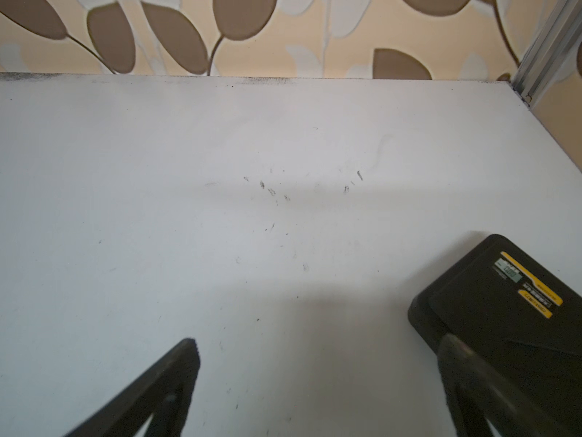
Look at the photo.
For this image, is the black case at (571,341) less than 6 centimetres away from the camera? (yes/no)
no
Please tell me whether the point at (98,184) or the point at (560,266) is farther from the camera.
That would be the point at (98,184).
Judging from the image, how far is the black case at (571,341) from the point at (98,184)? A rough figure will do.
It comes to 40 centimetres.
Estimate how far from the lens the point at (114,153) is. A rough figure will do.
About 30 centimetres.
